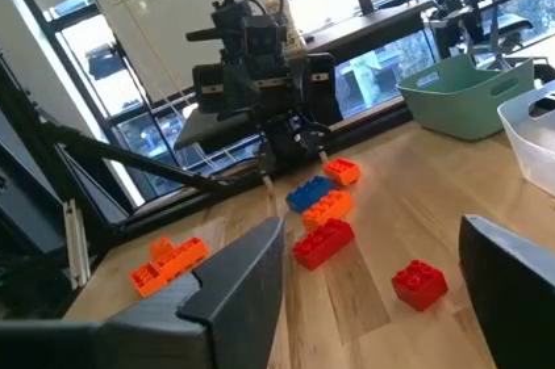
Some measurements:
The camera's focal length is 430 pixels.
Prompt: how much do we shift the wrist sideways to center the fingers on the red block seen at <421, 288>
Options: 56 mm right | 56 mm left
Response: 56 mm right

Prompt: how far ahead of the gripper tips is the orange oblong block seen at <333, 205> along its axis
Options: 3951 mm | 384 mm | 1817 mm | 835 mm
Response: 384 mm

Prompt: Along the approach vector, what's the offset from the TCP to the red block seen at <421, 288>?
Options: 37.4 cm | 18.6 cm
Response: 18.6 cm

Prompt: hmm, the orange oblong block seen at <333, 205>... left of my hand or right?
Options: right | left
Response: left

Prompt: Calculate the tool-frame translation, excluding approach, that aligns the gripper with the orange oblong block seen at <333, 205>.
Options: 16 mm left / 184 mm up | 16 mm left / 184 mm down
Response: 16 mm left / 184 mm down

